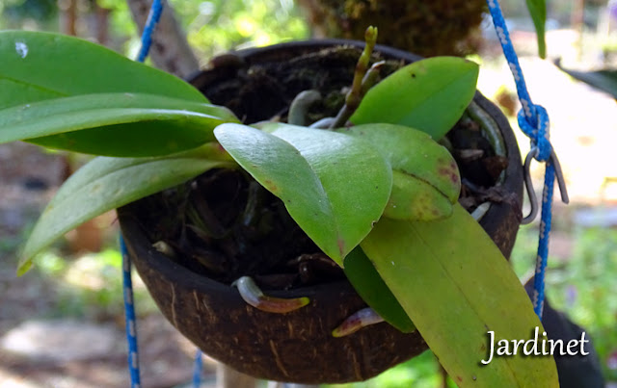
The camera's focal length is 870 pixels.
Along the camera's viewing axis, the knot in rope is 10.6 inches out.
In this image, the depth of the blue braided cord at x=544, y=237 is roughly 10.8 inches.
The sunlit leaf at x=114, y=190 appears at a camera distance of 10.7 inches.
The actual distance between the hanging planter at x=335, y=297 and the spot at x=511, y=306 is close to 1.9 inches.
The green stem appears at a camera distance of 10.7 inches.
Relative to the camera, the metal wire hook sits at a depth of 10.8 inches.
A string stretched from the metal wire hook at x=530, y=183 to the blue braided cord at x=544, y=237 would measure 0.7 inches.
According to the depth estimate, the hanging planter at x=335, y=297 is 9.8 inches from the camera.
